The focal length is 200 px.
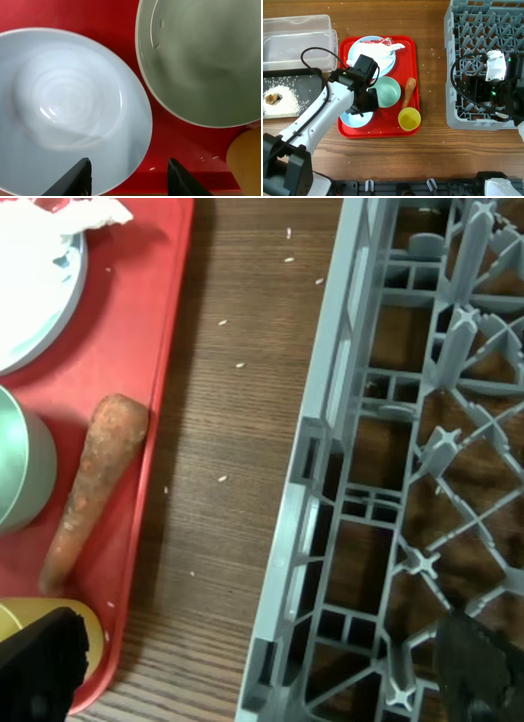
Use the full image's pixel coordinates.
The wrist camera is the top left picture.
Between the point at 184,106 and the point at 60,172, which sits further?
the point at 60,172

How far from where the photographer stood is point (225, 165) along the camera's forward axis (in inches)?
8.18

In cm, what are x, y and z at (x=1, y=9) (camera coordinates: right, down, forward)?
(-8.7, -5.9, 13.0)

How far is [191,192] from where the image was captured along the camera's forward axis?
0.062 m

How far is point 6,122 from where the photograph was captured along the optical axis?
14.9cm

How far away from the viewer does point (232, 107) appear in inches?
5.51

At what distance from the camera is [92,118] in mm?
164

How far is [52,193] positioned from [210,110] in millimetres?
116

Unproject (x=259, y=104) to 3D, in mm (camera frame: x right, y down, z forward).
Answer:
(88, 5, 132)

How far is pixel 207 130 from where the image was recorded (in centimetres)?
18.7

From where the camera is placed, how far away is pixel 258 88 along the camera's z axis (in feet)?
0.452

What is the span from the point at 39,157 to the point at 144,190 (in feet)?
0.341

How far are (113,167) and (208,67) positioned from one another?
109 mm

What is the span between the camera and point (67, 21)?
5.40 inches

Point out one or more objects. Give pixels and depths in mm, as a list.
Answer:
- mint bowl [226,50]: 155 mm
- blue bowl [46,104]: 158 mm

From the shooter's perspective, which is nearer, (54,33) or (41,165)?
(54,33)

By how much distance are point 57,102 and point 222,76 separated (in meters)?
0.135

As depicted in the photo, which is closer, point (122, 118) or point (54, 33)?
point (54, 33)
